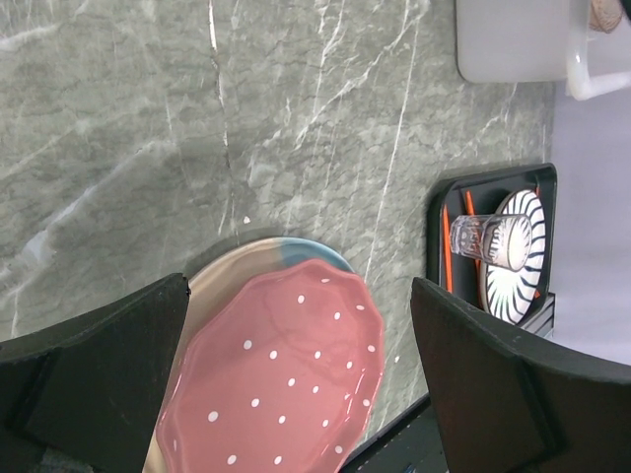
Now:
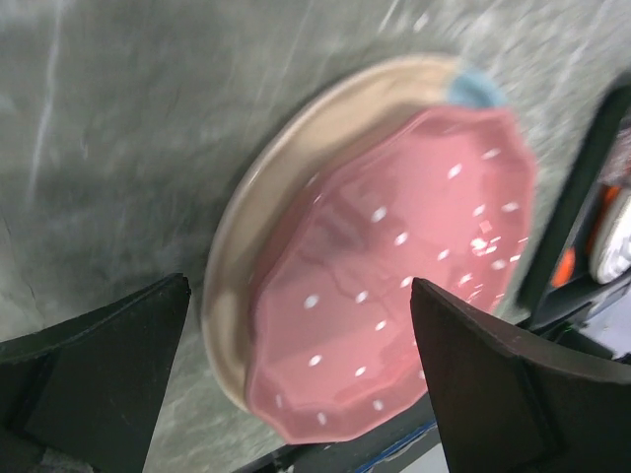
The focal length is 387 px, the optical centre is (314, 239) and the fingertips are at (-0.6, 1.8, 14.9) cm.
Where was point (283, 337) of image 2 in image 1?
[198, 447]
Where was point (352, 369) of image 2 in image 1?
[270, 459]
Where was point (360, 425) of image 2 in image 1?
out of view
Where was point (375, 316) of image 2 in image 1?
[274, 413]
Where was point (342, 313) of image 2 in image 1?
[243, 418]
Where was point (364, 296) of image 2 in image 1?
[257, 401]
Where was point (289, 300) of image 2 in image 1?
[194, 419]
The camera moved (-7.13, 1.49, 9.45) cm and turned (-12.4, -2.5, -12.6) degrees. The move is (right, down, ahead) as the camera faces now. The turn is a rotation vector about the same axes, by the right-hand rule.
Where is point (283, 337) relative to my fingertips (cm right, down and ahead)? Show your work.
Same point in image 1: (198, 447)
Lens distortion: small
With the camera's turn undone = (198, 447) rotated by (12.4, 2.5, 12.6) degrees = (194, 323)
Disparity in x = 194 - 283 = -89 px
Pixels from centre = 194 - 314 = -120 px
Depth = (focal length × move right - pixels from centre × move ahead) / disparity = (387 × (-7.13) - (-120) × 9.45) / (-89) = (-2759.31 - (-1134)) / (-89) = -1625.31 / (-89) = 18.3 cm
Right of the camera = (x - centre x) × depth / focal length = (283 - 314) × 18.3 / 387 = -1.5 cm
Down from the camera = (y - centre y) × depth / focal length = (337 - 239) × 18.3 / 387 = 4.6 cm
From the fingertips = (right, down, depth) - fingertips = (-1.5, 4.6, 18.3) - (-0.6, 1.8, 14.9) = (-0.9, 2.8, 3.4) cm
Between the fingers? no
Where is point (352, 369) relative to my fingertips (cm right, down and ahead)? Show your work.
Same point in image 1: (270, 459)
Lens distortion: small
With the camera's turn undone = (270, 459) rotated by (12.4, 2.5, 12.6) degrees = (256, 347)
Disparity in x = 256 - 352 = -96 px
Pixels from centre = 256 - 314 = -58 px
Depth = (focal length × move right - pixels from centre × move ahead) / disparity = (387 × (-7.13) - (-58) × 9.45) / (-96) = (-2759.31 - (-548.1)) / (-96) = -2211.21 / (-96) = 23.0 cm
Right of the camera = (x - centre x) × depth / focal length = (352 - 314) × 23.0 / 387 = 2.3 cm
Down from the camera = (y - centre y) × depth / focal length = (369 - 239) × 23.0 / 387 = 7.7 cm
From the fingertips = (right, down, depth) - fingertips = (2.3, 7.7, 23.0) - (-0.6, 1.8, 14.9) = (2.9, 5.9, 8.1) cm
Between the fingers? no
